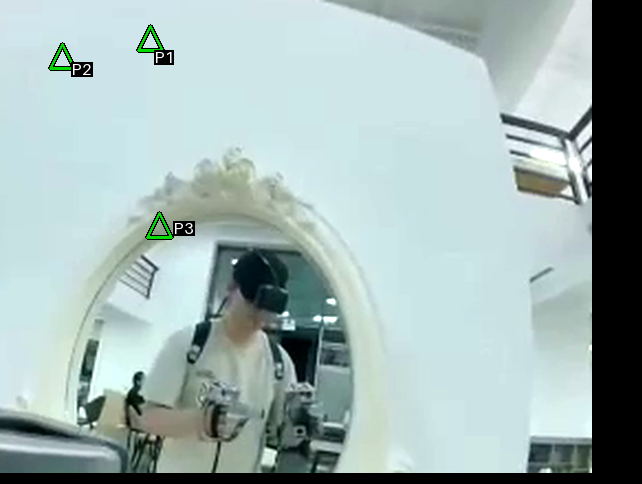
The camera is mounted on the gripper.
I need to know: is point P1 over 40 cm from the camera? yes
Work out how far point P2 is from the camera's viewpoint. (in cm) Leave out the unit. 86.1
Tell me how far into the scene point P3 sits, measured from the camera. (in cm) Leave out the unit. 53.2
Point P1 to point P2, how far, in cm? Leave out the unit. 32.3
